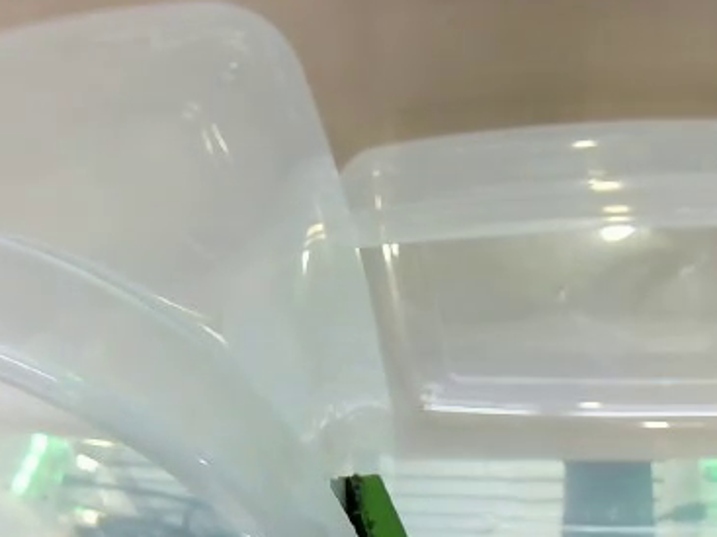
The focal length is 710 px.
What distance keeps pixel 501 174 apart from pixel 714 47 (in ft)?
0.335

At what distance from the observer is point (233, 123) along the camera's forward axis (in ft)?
0.944

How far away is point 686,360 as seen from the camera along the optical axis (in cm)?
32.5

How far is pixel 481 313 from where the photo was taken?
334mm

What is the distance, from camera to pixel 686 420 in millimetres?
346

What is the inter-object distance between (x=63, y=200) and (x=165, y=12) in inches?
3.88

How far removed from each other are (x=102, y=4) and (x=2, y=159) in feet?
0.299

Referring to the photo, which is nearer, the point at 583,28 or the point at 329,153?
the point at 583,28

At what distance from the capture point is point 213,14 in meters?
0.269

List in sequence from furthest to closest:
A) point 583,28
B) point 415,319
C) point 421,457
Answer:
point 421,457, point 415,319, point 583,28

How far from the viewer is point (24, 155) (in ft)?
0.997

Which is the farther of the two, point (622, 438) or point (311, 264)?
point (622, 438)

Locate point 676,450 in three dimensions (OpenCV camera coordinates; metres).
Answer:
(0.174, 0.094, 0.349)

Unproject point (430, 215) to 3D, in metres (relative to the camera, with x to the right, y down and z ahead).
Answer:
(0.031, -0.023, 0.306)

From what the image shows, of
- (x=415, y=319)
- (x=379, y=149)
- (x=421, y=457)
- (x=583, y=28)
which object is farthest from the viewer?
(x=421, y=457)

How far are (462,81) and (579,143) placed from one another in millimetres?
53

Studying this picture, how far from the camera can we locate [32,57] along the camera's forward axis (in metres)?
0.288

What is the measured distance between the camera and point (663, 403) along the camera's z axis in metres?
0.343

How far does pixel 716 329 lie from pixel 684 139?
10.2cm

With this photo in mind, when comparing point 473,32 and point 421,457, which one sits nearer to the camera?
point 473,32

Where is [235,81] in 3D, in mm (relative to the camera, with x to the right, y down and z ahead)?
(-49, -77, 280)

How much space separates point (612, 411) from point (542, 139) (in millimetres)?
160

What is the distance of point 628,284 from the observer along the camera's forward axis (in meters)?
0.307
